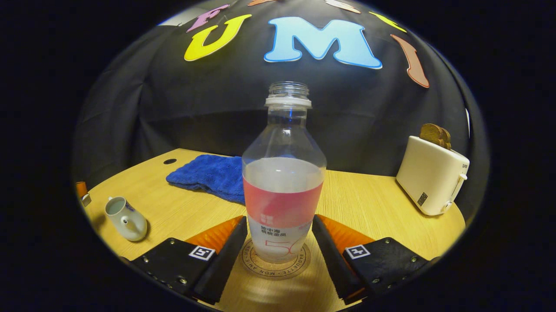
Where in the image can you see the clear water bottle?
(283,186)

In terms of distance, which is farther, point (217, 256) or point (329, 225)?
point (329, 225)

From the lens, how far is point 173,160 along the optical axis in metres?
0.453

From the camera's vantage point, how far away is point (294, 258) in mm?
128

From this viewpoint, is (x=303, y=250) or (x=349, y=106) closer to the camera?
(x=303, y=250)

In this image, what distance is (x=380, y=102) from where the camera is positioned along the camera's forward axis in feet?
0.945

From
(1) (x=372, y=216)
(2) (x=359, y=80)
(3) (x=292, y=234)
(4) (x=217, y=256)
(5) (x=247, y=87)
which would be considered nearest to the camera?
(4) (x=217, y=256)

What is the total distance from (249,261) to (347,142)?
0.391 metres

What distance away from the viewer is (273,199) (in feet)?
0.262

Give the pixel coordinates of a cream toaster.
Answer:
(432, 180)

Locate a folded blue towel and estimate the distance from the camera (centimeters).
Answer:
[208,175], 26.9 centimeters

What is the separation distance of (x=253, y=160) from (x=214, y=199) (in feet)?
0.717

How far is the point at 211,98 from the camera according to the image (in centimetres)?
43.2

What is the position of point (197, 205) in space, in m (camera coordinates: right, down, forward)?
(-0.157, 0.100, 0.223)

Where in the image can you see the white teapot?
(126,219)

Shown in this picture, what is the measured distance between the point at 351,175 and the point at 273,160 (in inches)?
14.69

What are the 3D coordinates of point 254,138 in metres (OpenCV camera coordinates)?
(-0.078, -0.077, 0.445)

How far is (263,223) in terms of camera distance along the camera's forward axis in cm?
9.2

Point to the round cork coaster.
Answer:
(278, 268)

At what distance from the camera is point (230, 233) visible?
0.330 feet

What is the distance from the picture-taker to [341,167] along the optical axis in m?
0.398

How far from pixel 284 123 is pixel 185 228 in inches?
8.97
